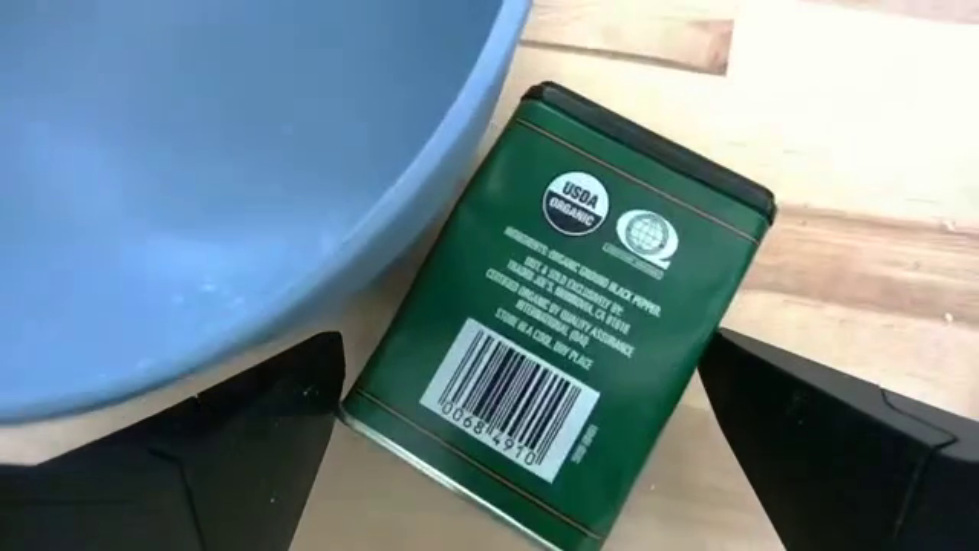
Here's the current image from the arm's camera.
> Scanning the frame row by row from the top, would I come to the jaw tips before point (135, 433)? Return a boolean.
true
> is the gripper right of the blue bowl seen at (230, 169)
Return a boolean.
true
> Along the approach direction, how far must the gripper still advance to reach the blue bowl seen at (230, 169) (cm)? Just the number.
3.3
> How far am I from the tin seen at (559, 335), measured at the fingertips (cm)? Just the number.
1.5
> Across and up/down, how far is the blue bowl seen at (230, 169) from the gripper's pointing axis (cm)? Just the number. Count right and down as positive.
(-7.7, -3.5)
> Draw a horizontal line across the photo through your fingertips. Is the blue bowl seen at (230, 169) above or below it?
above
